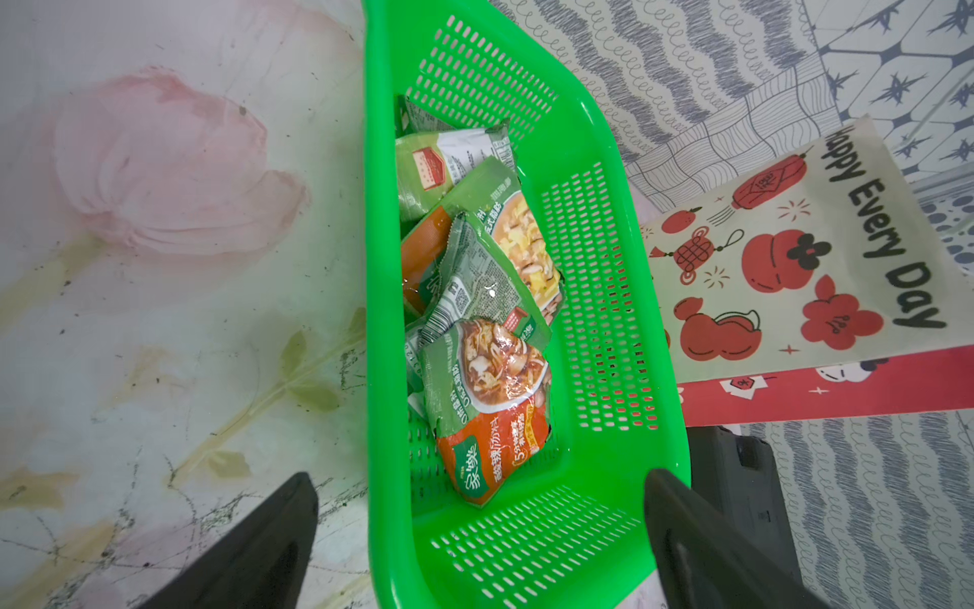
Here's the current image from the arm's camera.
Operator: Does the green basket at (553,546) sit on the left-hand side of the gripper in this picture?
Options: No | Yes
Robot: No
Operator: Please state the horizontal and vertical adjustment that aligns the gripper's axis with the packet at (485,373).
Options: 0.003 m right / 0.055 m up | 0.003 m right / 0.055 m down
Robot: 0.003 m right / 0.055 m down
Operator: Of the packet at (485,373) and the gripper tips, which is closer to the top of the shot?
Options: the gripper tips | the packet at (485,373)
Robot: the packet at (485,373)
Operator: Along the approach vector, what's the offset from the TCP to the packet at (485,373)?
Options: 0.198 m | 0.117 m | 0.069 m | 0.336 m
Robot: 0.117 m
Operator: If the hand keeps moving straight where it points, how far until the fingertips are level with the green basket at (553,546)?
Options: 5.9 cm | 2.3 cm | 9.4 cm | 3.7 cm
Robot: 5.9 cm
